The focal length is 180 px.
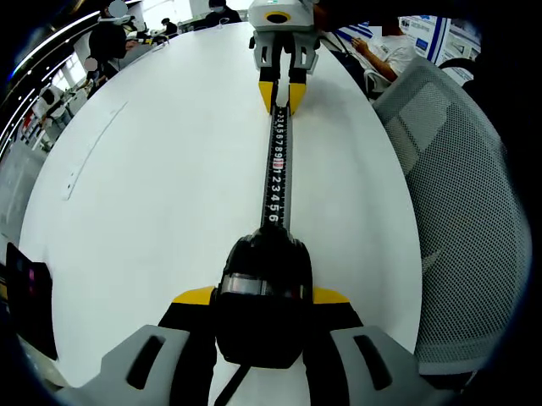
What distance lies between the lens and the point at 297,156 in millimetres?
204

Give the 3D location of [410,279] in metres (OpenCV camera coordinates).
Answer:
(0.166, 0.085, 0.146)

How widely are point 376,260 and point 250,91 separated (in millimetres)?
321

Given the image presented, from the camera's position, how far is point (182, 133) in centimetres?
23.1

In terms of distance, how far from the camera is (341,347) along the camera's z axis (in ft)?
0.159

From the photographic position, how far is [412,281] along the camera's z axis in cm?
14.5

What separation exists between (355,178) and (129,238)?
0.275 metres

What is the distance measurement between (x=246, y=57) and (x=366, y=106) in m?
0.344

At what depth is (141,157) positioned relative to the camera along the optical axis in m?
0.214

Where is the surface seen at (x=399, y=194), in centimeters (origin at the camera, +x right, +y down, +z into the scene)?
(16.8, -1.6, 18.4)

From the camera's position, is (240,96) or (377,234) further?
(240,96)

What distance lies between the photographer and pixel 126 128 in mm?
256

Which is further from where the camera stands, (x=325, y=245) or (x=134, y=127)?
(x=134, y=127)

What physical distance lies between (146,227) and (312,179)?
0.194 metres

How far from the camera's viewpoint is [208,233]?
0.558ft

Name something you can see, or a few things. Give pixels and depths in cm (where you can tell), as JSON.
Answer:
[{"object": "blade", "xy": [278, 168], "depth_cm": 19.3}, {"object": "case", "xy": [262, 288]}, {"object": "mesh chair", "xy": [474, 221]}]

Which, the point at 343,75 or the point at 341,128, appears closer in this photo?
the point at 341,128

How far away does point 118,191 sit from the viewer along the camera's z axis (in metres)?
0.190
